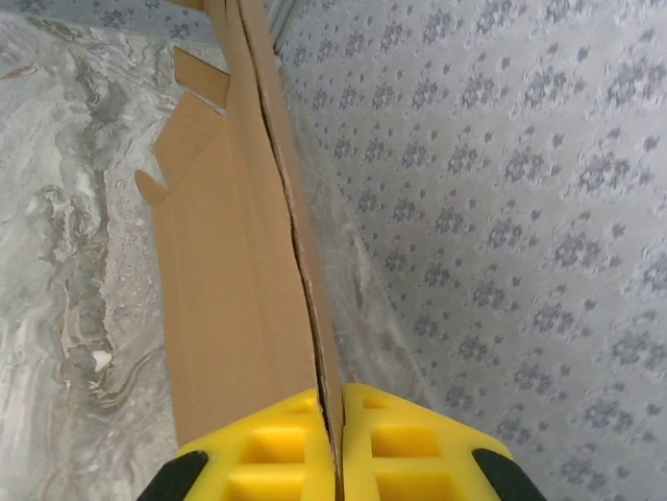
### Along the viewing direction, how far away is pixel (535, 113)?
approximately 46.5 cm

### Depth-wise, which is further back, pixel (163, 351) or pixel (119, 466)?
pixel (163, 351)

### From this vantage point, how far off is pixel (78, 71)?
approximately 58.9 cm

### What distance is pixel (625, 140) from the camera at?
approximately 40.0 cm

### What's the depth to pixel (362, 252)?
approximately 69.8 cm

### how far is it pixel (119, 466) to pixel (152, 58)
approximately 60.2 cm

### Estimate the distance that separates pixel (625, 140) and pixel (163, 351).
approximately 54.3 cm

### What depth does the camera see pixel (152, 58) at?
approximately 66.9 cm

